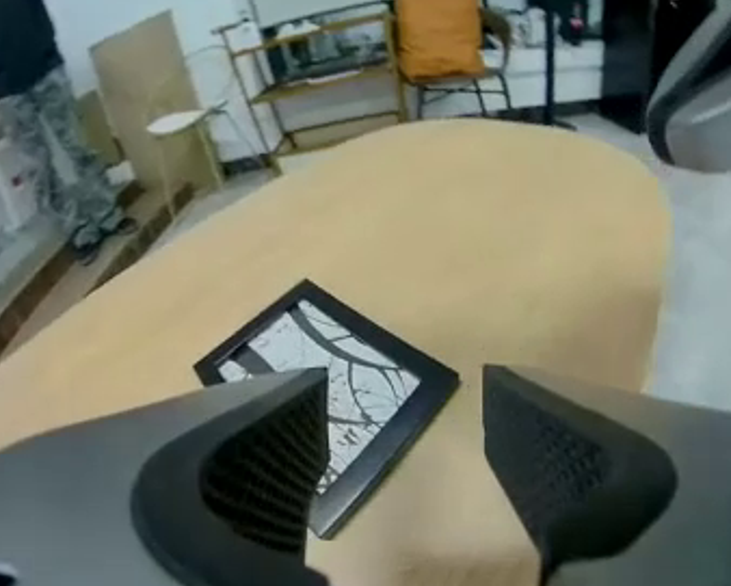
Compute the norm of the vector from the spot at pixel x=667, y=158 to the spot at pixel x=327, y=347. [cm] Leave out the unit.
21.7

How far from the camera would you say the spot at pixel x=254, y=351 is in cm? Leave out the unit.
24.7

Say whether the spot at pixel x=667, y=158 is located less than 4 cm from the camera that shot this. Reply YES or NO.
NO

